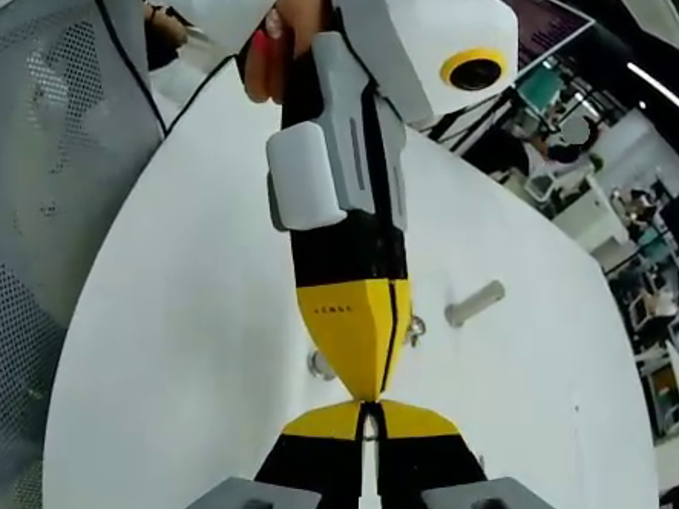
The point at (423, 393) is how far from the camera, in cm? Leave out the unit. 24.9
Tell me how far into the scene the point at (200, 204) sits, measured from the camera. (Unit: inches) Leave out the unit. 9.6
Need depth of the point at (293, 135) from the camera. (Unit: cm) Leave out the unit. 8.8
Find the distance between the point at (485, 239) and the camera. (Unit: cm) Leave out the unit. 44.8
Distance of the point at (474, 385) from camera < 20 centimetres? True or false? false
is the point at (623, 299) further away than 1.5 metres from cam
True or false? true
